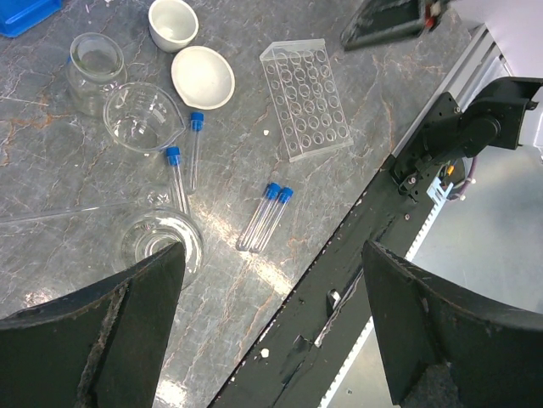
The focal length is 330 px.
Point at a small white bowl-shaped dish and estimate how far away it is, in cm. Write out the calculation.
Pixel: (202, 76)
Opposite edges: (172, 77), (234, 77)
Size in the image = 234 - 172 = 62 px
Physical size ~ 6.4 cm
Depth = focal length * physical size / size in the image = 330 * 6.4 / 62 = 34.1 cm
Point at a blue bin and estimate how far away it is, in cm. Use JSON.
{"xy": [19, 14], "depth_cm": 27.2}
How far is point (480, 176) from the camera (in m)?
0.583
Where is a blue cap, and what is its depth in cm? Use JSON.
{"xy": [197, 116], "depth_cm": 34.4}
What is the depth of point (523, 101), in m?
0.374
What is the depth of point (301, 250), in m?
0.402
